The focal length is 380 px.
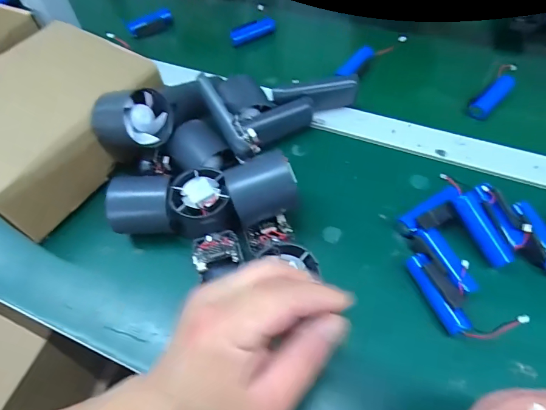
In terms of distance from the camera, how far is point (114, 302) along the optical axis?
341mm

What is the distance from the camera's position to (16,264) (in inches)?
14.55

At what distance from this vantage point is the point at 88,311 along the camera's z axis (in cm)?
33.9

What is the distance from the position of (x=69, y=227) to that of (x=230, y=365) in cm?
28.1

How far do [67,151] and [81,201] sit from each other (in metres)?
0.06

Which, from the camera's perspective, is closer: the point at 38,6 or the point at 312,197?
the point at 312,197

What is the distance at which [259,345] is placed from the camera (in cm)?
17.9

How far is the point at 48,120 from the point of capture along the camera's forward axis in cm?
43.0

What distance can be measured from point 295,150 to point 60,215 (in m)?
0.25

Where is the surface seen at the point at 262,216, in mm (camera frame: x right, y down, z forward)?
(-9, 10, 328)

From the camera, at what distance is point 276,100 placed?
0.42 meters

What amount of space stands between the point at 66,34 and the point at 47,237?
0.756 ft

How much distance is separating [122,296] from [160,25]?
40.6cm

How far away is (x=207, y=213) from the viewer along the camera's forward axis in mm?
322

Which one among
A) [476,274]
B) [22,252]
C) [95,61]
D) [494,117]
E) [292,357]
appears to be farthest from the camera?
[494,117]

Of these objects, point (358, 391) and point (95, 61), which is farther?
point (95, 61)

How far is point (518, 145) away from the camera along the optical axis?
0.59 meters

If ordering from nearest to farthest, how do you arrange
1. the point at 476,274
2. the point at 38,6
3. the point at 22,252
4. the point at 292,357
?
1. the point at 292,357
2. the point at 476,274
3. the point at 22,252
4. the point at 38,6

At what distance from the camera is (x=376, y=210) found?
36.9 centimetres

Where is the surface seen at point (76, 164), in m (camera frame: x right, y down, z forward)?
(-0.187, -0.038, 0.362)

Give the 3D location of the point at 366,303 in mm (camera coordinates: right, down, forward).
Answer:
(87, 91, 350)

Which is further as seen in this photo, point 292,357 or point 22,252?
point 22,252

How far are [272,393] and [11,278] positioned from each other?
31.0 centimetres
